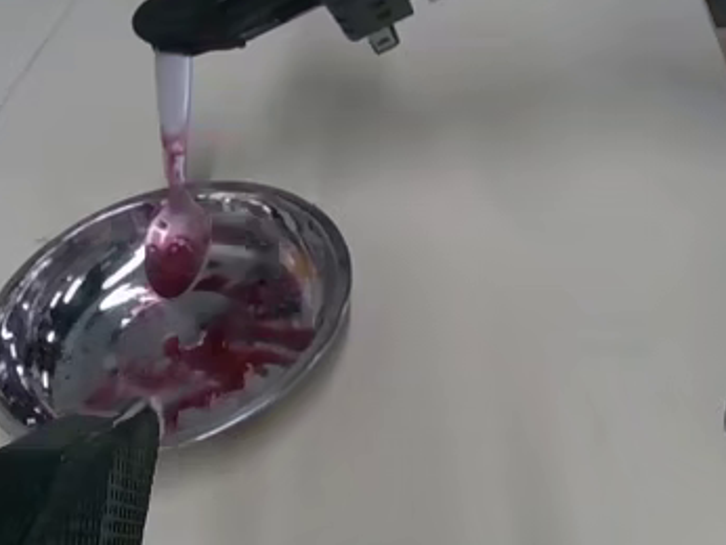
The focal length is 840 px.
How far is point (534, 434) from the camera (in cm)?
26.5
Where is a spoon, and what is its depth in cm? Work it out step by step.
Location: (177, 242)
Endpoints: (178, 57), (178, 294)
Span in the image = 294 - 57 = 237 px
True span ≈ 9.3 cm
Depth = focal length · true span / span in the image = 840 · 9.3 / 237 = 33.0 cm
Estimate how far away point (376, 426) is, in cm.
27.7
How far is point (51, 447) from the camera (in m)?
0.08
